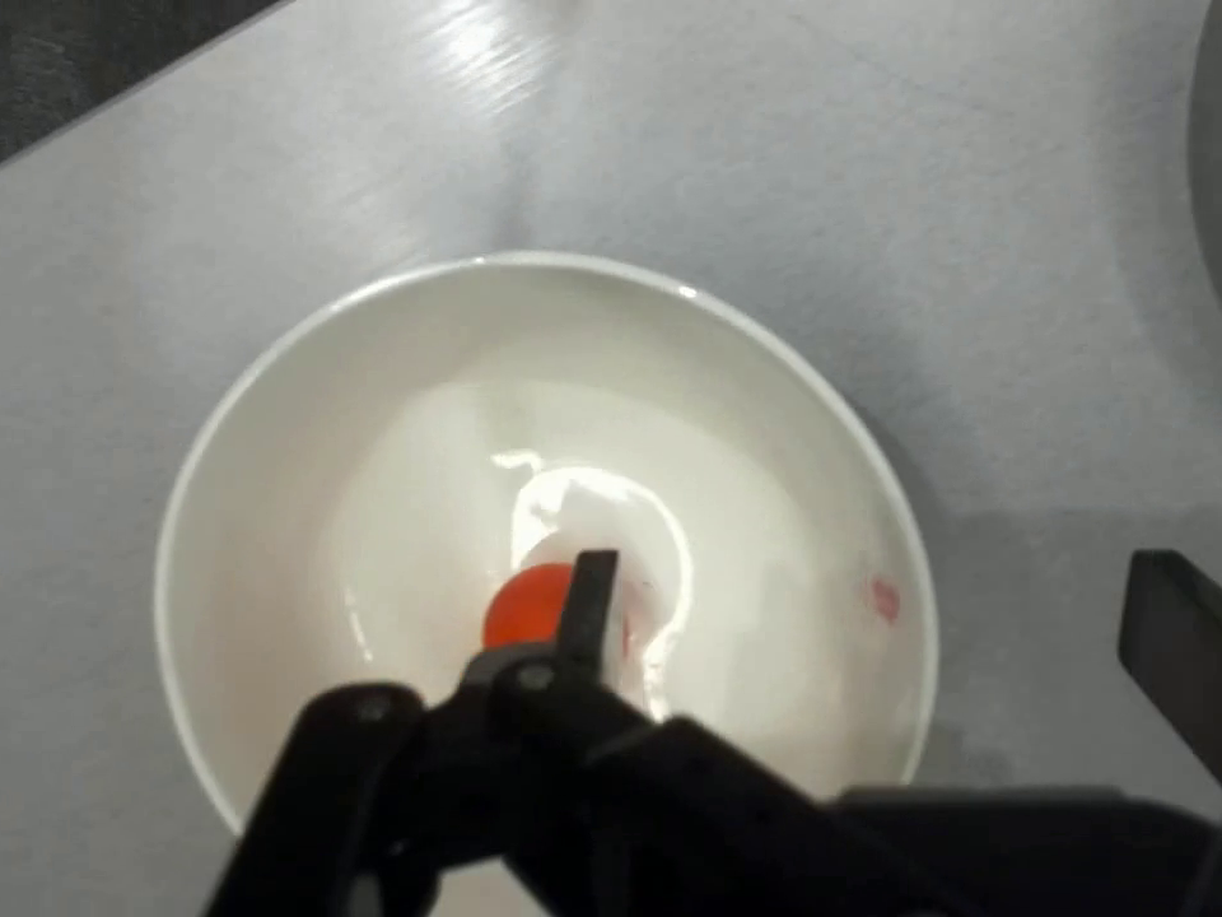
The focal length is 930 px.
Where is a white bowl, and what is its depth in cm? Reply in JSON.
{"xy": [527, 409], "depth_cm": 26.1}
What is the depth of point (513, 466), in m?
0.267
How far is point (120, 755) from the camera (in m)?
0.308
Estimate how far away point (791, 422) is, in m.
0.225
